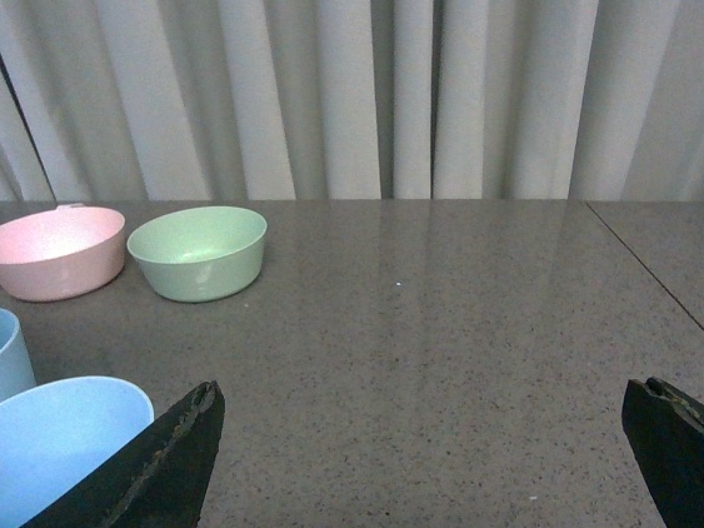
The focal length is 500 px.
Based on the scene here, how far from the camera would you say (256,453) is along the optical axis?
0.278 m

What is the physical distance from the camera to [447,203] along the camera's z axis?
612 mm

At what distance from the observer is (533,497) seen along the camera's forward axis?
24.6 cm

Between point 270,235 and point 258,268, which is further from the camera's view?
point 270,235

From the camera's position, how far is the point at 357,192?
0.630 m

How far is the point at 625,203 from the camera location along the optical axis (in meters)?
0.602

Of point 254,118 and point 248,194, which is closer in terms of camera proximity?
point 254,118

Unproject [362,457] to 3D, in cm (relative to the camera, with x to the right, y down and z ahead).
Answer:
(0.6, 10.7, 27.2)

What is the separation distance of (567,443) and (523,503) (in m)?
0.052

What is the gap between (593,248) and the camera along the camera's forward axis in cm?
49.8

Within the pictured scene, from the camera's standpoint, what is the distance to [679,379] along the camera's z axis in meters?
0.321

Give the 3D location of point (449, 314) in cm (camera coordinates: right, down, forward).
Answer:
(7.8, 4.1, 39.7)

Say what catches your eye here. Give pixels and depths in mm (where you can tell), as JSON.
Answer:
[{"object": "pale curtain", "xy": [369, 85], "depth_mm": 566}, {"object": "pink bowl", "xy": [50, 249]}]

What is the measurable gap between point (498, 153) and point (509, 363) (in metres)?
0.361

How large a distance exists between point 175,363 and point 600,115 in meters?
0.534

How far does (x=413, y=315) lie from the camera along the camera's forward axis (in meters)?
0.396

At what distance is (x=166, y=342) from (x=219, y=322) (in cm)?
4.2
